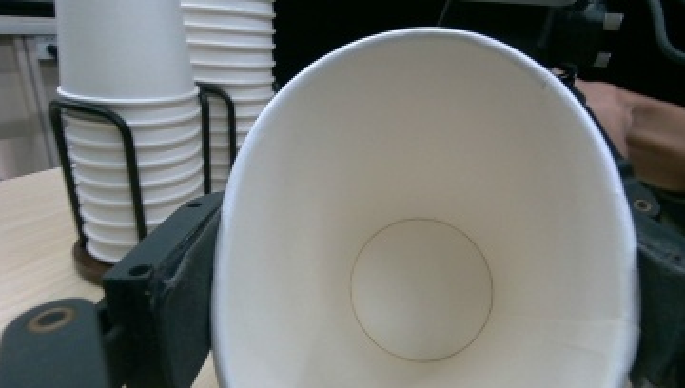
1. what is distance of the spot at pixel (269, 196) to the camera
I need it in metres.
Depth: 0.088 metres.
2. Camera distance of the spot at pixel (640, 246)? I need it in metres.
About 0.063 metres from the camera.
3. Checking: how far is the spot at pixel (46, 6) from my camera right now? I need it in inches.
Estimated at 53.3 inches.
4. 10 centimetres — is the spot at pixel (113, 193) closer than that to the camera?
no
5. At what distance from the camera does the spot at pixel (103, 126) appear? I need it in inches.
Its depth is about 10.4 inches.
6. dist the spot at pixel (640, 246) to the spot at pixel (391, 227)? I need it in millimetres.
~75 millimetres
